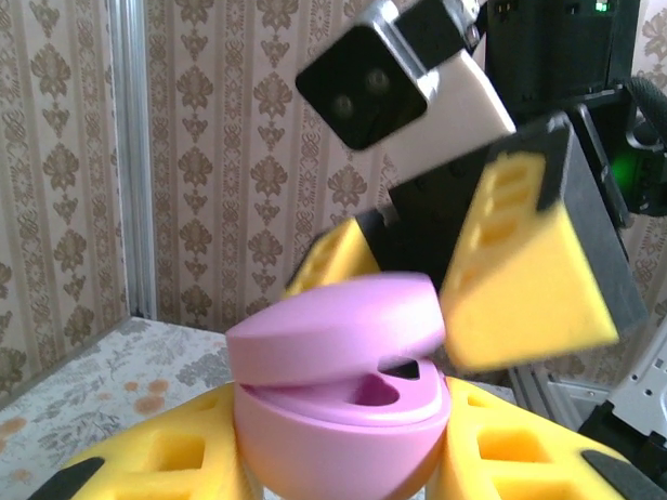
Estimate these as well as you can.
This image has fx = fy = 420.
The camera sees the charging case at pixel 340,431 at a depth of 6.0 cm.
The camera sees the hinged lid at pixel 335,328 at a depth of 6.1 cm.
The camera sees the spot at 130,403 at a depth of 58.4 cm.
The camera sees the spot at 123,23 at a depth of 69.1 cm.
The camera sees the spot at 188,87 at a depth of 72.5 cm.
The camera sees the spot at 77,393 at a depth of 59.3 cm.
